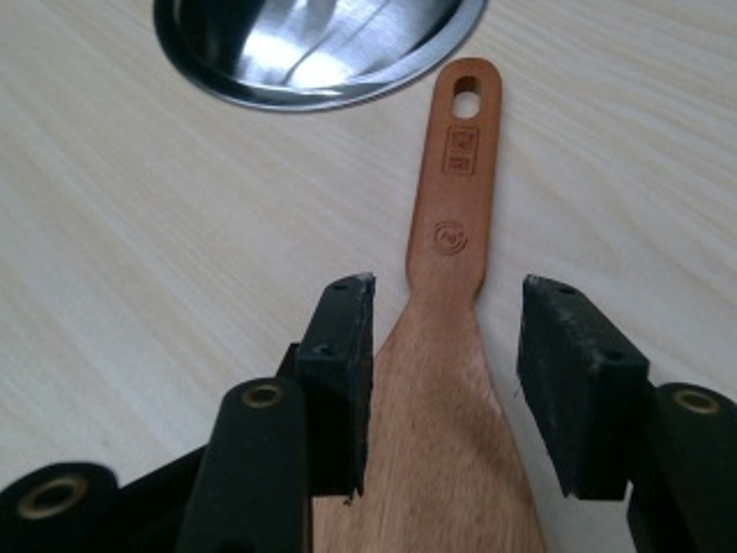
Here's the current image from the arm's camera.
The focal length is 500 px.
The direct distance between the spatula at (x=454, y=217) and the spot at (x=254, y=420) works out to one hundred thirteen millimetres.
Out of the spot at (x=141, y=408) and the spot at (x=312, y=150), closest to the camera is the spot at (x=141, y=408).
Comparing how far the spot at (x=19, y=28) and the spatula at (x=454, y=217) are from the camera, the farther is the spot at (x=19, y=28).
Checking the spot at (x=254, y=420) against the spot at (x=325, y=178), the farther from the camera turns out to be the spot at (x=325, y=178).
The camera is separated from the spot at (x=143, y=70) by two hundred seventeen millimetres.
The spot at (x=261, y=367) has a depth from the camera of one hundred fifty-eight millimetres.
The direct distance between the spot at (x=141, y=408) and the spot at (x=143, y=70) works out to one hundred forty-three millimetres.
